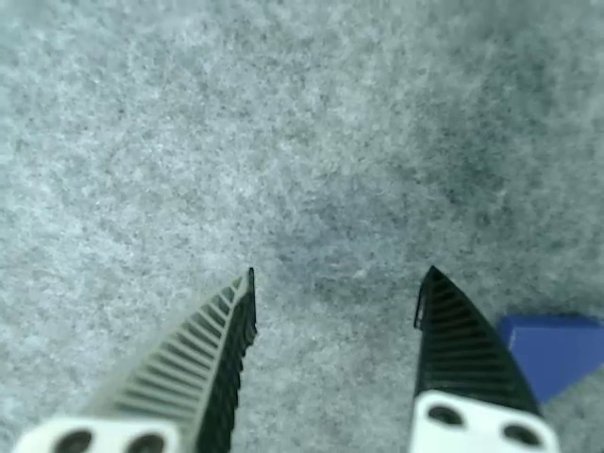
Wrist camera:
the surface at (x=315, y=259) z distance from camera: 14 centimeters
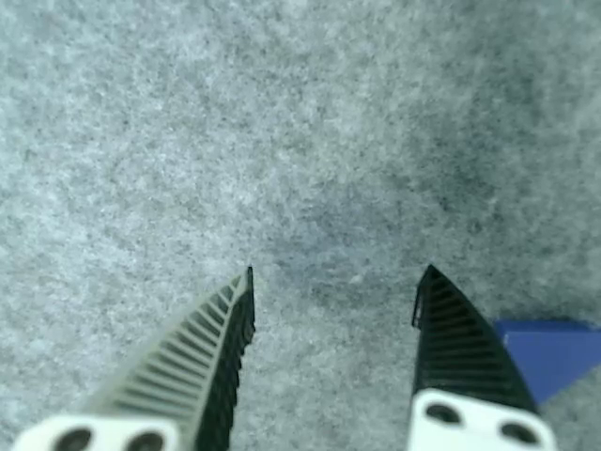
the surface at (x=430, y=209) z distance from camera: 13 centimeters
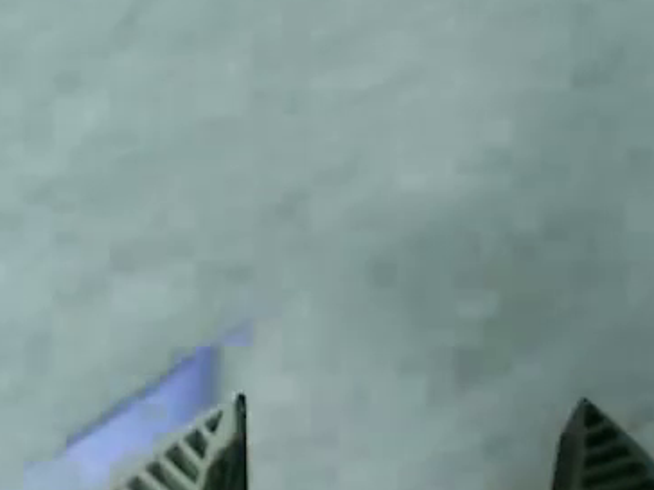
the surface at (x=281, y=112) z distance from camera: 22 centimeters
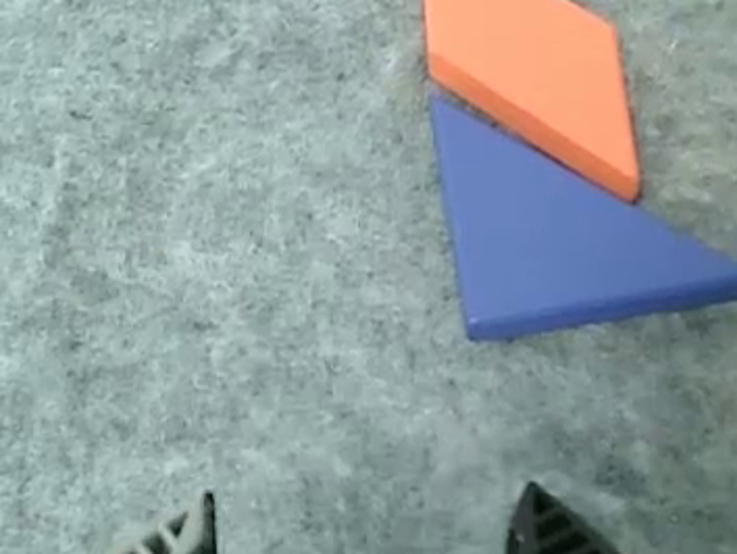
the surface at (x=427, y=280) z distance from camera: 18 centimeters
